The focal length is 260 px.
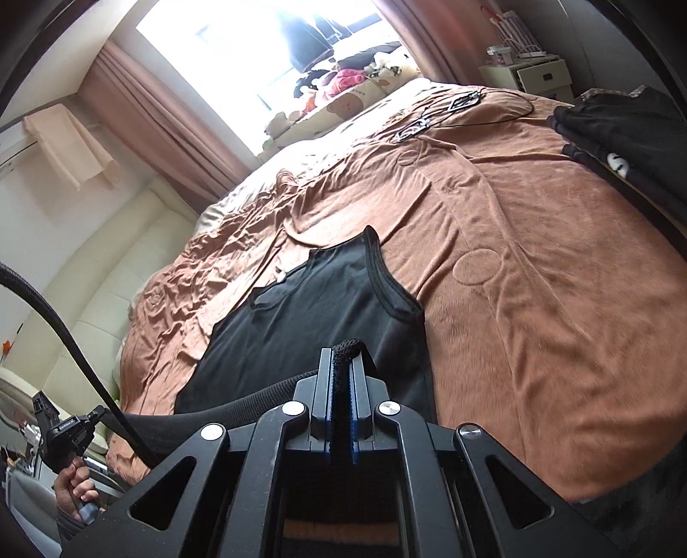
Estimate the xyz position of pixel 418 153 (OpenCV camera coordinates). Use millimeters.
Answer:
(174, -294, 508)

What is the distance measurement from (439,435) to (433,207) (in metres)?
0.371

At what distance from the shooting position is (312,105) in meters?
1.531

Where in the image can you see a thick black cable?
(64,335)

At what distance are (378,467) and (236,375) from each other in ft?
1.247

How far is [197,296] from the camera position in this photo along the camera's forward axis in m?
0.836

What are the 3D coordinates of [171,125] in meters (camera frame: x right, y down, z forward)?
(-1.077, -1.058, 1.233)

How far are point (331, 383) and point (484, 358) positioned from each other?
0.162m

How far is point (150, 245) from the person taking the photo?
4.522ft

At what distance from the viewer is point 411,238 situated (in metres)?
0.363

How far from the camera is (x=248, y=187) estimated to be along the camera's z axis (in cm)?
118.3

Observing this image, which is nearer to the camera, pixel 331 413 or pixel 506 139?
pixel 331 413

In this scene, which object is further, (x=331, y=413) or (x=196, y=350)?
(x=196, y=350)

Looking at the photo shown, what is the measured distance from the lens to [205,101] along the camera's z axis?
124.0 centimetres

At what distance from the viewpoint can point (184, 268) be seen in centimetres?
102.2

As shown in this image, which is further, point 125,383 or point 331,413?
point 125,383

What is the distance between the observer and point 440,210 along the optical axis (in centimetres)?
36.2

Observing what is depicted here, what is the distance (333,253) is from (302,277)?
0.070 m
